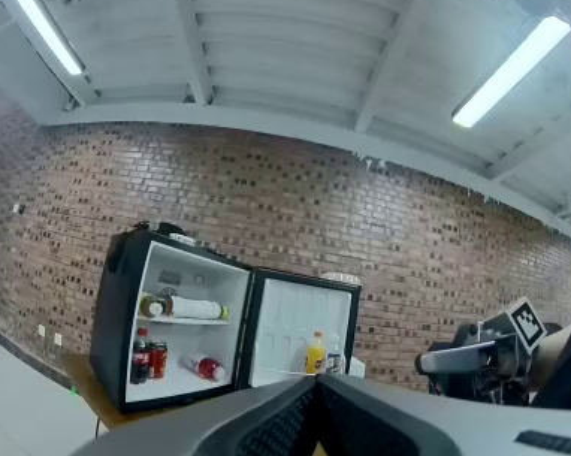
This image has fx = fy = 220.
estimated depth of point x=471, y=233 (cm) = 192
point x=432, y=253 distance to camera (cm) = 184
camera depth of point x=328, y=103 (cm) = 217
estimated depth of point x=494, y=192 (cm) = 208
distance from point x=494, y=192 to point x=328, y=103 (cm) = 220
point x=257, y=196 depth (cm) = 193
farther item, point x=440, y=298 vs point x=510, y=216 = point x=510, y=216
